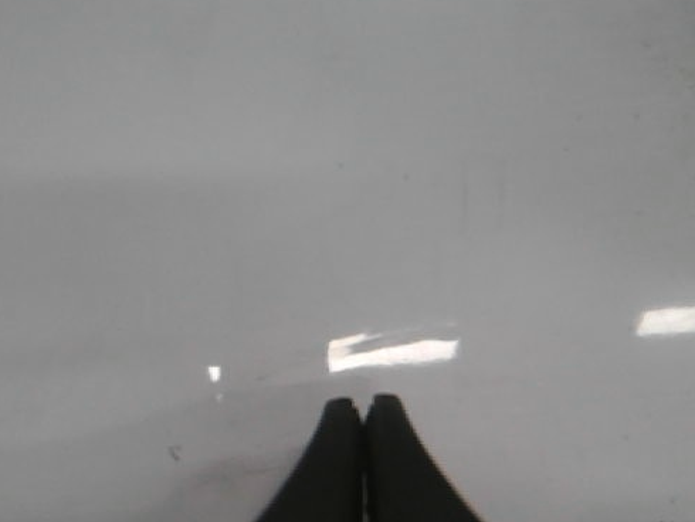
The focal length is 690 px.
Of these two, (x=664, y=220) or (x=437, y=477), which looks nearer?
(x=437, y=477)

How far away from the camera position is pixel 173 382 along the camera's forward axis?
0.144m

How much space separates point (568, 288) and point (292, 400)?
64mm

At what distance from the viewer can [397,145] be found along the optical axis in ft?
0.494

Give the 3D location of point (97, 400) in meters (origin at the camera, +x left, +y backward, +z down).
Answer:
(0.051, -0.143, 0.028)

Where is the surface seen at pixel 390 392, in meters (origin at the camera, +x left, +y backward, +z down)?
(-0.009, -0.147, 0.028)

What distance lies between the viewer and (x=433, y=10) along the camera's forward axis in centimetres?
15.3

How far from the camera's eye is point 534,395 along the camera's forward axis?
0.489 ft

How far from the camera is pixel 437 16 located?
15.3 centimetres

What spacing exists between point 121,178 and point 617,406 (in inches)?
4.58

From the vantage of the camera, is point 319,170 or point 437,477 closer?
point 437,477

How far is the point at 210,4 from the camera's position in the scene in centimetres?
14.9

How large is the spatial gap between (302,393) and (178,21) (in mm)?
83

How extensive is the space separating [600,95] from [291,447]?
10.2 cm

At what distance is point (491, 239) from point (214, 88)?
0.068 meters

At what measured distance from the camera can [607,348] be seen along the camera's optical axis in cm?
15.1

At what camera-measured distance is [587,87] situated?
15.4cm

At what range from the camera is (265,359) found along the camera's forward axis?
5.75 inches

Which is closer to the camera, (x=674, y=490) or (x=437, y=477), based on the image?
(x=437, y=477)

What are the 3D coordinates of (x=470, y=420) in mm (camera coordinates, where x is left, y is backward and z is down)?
(-26, -148, 34)

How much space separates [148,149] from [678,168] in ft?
0.380
